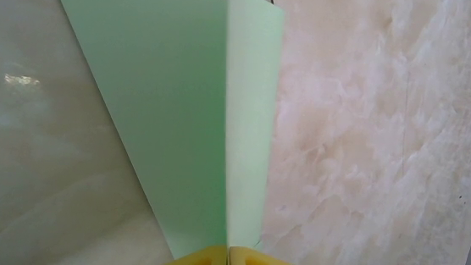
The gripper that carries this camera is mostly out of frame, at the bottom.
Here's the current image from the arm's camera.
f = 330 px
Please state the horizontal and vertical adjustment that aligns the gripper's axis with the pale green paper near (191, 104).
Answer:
left 0.013 meters / up 0.034 meters
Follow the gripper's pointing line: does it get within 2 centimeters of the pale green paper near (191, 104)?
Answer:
no
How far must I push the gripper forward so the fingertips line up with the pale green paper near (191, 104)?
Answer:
0.036 meters
